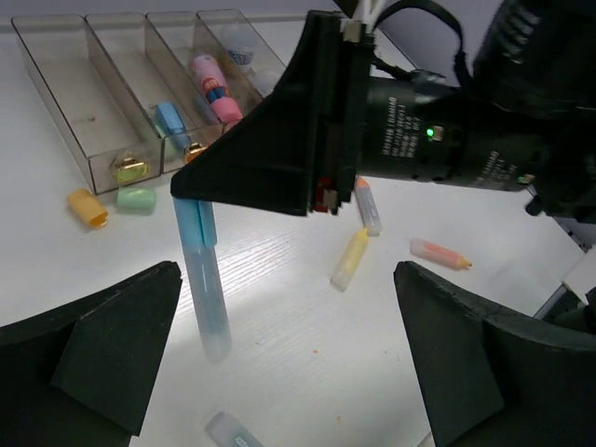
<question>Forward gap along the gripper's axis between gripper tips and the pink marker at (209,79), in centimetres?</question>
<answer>39.9 cm.</answer>
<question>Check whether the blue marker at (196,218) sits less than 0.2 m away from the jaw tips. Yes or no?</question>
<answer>Yes.</answer>
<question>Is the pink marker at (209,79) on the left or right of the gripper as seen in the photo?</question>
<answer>Left.</answer>
